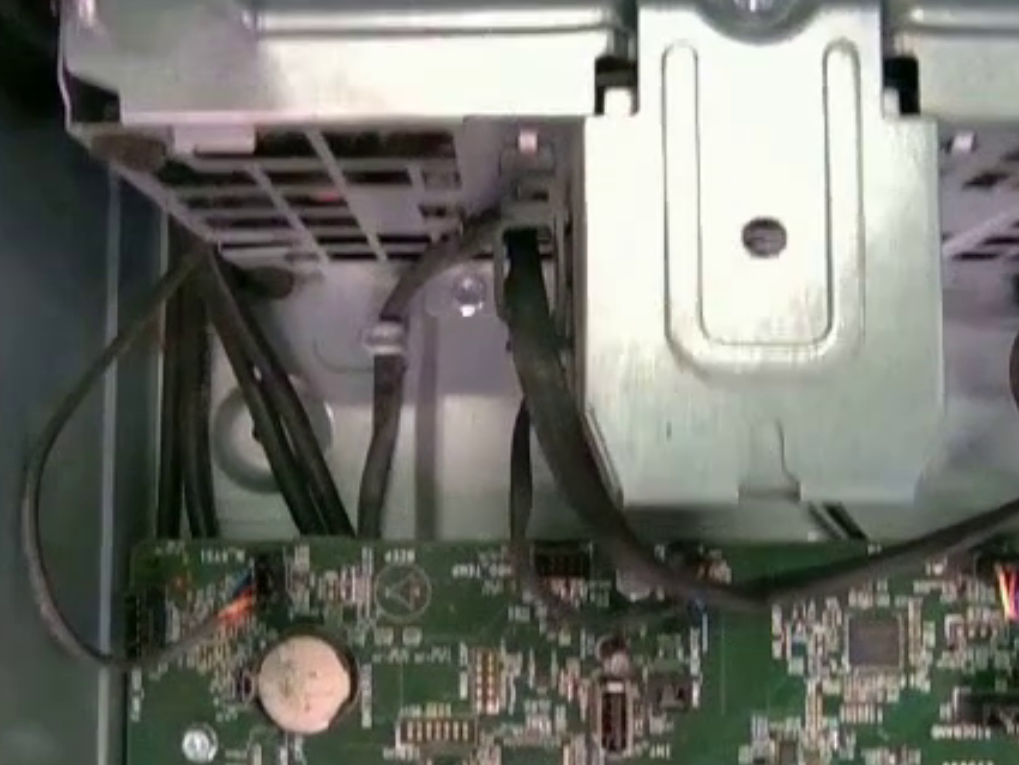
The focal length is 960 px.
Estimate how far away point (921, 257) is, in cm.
12.8
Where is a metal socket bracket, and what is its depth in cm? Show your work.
Pixel: (744, 365)
Edges: (586, 190), (936, 181)
Apparent size = sqrt((936 - 586)**2 + (190 - 181)**2) = 350 px
Physical size ~ 4.7 cm
Distance = focal length * physical size / apparent size = 960 * 4.7 / 350 = 12.9 cm
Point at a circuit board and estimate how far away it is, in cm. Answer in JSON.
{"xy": [876, 754], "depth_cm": 20.4}
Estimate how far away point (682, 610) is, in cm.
20.7
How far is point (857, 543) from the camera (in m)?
0.206
